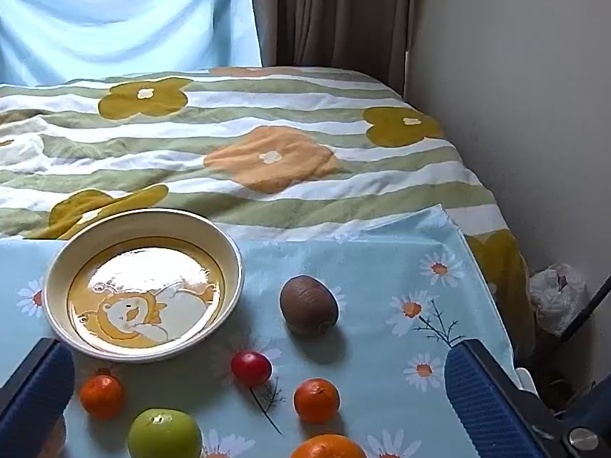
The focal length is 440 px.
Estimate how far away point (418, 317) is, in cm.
41.2
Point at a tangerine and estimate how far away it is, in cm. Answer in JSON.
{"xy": [316, 399], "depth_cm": 31.7}
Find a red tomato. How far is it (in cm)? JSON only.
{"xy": [250, 367], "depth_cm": 34.6}
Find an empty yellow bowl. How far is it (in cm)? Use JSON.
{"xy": [142, 283], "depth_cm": 43.7}
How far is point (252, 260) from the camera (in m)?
0.477
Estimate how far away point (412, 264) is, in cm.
47.1
